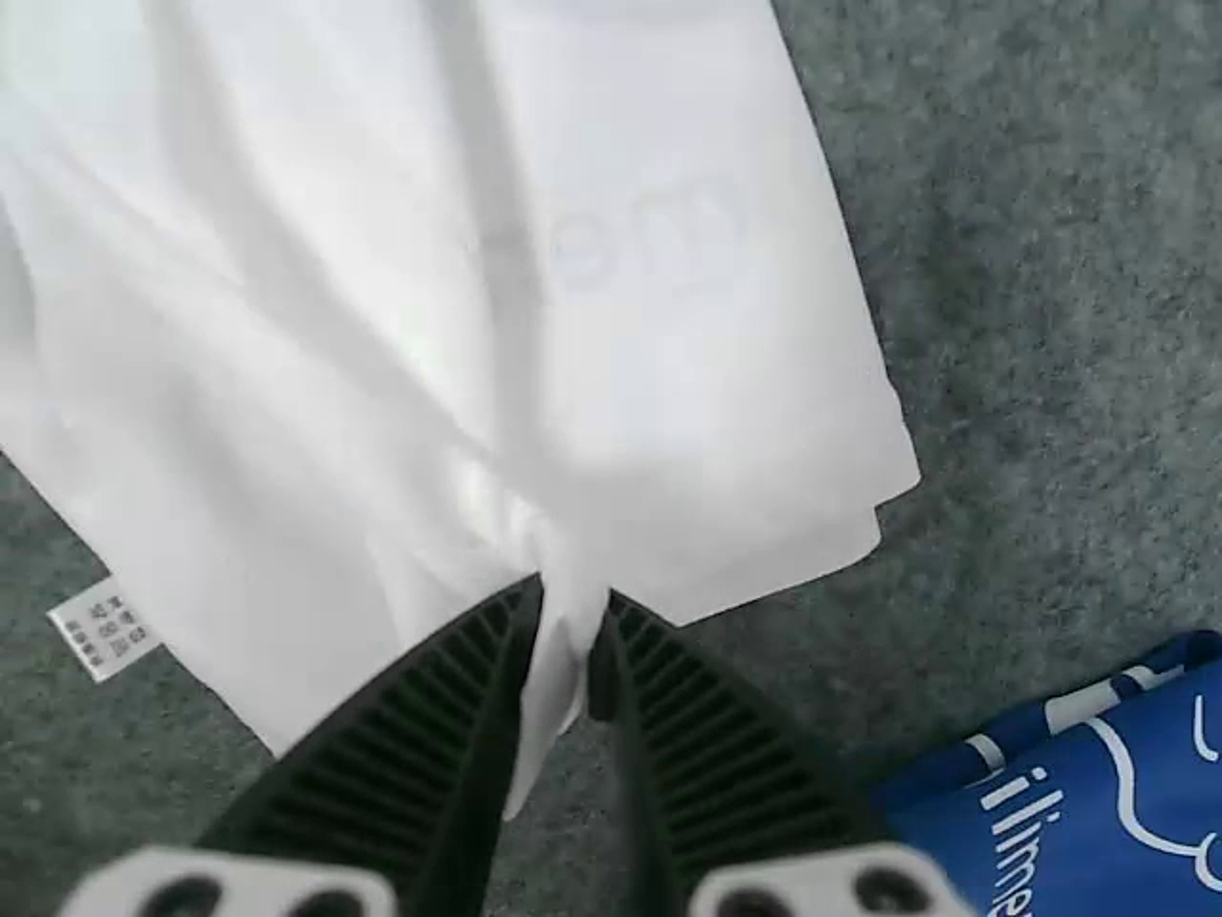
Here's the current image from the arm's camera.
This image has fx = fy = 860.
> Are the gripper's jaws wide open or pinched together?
Pinched together
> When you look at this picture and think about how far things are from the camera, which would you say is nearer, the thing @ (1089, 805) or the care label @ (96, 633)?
the care label
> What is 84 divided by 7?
84 divided by 7 is 12.
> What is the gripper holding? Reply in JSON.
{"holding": "white cloth"}
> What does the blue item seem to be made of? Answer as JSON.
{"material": "fabric"}
